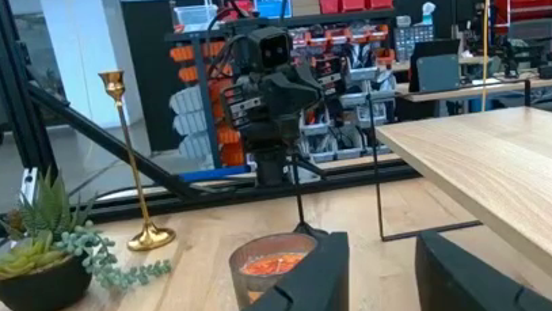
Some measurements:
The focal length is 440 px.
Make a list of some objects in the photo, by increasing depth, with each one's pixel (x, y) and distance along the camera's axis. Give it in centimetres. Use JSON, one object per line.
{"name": "brown glass candle jar", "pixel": [258, 265], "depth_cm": 37.1}
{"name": "gold candlestick holder", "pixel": [152, 236], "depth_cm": 63.5}
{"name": "black computer monitor", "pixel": [436, 48], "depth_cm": 238.4}

